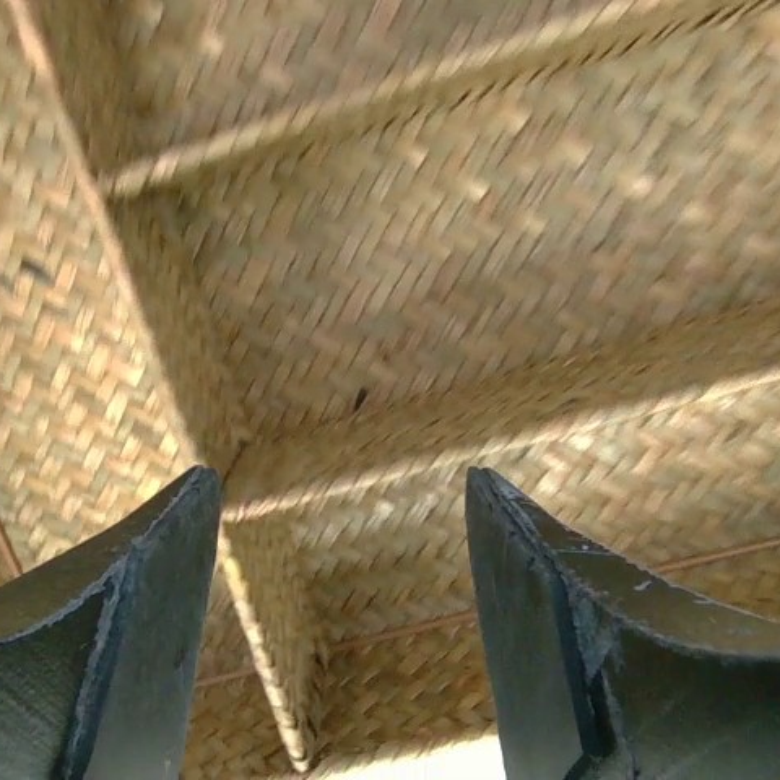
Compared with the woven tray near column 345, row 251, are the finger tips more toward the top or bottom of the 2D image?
bottom
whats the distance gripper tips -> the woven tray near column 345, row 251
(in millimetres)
95
